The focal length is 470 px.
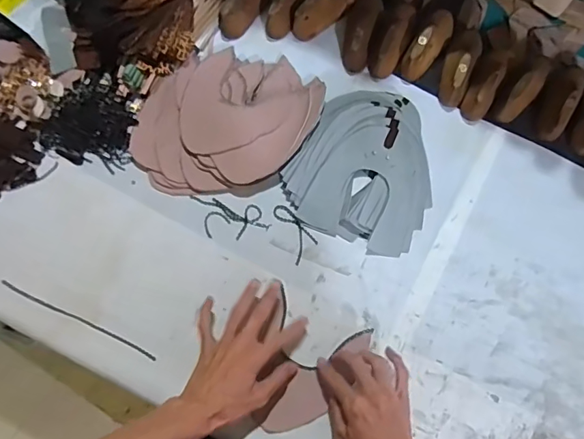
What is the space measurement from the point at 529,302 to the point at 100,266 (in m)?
0.595

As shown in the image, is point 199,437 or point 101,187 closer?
point 199,437

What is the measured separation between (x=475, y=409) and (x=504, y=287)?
0.557ft

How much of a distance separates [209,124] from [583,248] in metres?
0.572

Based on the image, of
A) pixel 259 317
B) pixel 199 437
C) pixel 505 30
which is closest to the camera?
pixel 199 437

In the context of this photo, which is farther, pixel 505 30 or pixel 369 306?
pixel 505 30

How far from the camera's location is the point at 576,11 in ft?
2.121

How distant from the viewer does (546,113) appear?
68.3cm

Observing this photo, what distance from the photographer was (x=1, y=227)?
69.7cm

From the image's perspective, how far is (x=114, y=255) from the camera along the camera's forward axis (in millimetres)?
672

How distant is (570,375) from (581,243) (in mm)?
185

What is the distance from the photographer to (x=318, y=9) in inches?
28.97

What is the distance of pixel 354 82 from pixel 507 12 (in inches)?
17.04

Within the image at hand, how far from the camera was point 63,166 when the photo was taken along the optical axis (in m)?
0.721

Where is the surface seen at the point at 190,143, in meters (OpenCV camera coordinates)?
(-0.146, -0.111, 0.702)

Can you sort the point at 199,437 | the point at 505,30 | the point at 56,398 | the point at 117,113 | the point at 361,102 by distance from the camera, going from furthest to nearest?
1. the point at 56,398
2. the point at 505,30
3. the point at 117,113
4. the point at 361,102
5. the point at 199,437

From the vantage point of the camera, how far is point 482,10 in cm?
85.5

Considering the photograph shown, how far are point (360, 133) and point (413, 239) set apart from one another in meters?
0.169

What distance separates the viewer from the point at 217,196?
695 mm

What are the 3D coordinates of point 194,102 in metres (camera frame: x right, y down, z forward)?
(-0.143, -0.173, 0.716)

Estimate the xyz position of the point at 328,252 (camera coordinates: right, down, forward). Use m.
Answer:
(0.053, 0.047, 0.663)

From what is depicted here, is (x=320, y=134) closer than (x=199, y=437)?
No

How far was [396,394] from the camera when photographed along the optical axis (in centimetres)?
54.9
